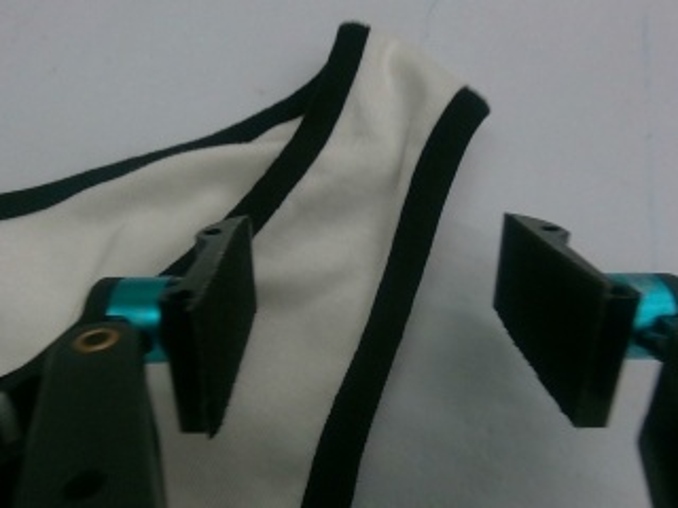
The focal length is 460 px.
- Give me the range from the camera to the strap @ <401, 159>. Measure in centimetres. A rough figure will do. Return JSON.
- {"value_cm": 13}
- The point at <340, 250> and the point at <138, 305>: which of them is farther from the lens? Return JSON.
- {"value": "point at <340, 250>"}
- Checking: how far is the point at <348, 388> from my camera right now in centimetres? A rough figure will do. Return JSON.
- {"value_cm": 10}
- The point at <367, 140> or the point at <473, 388>: which one is farther away from the camera? Return JSON.
- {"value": "point at <367, 140>"}
- the depth at the point at <386, 284> in centimetres? A rough figure will do. Return JSON.
- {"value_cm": 11}
- Estimate how far the point at <414, 280> lies from the strap @ <401, 159> in the physical scene. Measure in centimetres. A rough figure will do. Return JSON.
- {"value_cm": 4}
- How far is the point at <414, 280> from me, looking through this camera in centimetres? A rough figure will do. Return JSON.
- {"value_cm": 11}
- I need the actual distance from the point at <138, 305> to the point at <340, 250>, not the on-screen one. Measure in centimetres. A rough figure will do. Return JSON.
- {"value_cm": 6}
